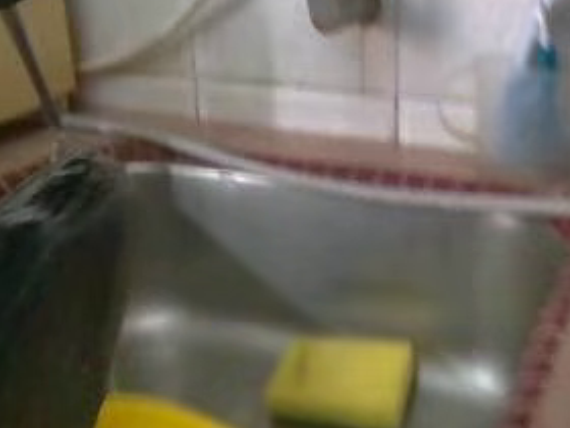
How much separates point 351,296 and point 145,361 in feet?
0.582

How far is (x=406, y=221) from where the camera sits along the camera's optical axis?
559 mm

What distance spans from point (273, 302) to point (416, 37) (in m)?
0.231

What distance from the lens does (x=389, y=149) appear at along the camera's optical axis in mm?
629

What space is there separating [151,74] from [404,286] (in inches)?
12.42

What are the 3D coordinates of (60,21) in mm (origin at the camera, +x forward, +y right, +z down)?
(729, -198, -171)

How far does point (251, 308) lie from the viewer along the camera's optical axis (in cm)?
65.6

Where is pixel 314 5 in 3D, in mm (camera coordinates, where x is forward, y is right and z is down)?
(561, 21, -146)

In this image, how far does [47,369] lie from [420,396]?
0.530 metres

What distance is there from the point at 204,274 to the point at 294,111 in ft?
0.500

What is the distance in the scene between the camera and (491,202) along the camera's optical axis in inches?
20.50

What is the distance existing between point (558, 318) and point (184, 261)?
0.351 metres

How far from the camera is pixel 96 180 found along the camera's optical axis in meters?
0.090

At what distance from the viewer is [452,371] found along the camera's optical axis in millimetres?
575

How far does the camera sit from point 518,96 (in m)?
0.520

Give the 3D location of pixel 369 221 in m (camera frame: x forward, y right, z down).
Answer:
(0.575, 0.060, 0.005)

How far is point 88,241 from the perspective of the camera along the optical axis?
8.4 centimetres

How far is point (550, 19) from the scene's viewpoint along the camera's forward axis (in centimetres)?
48.5
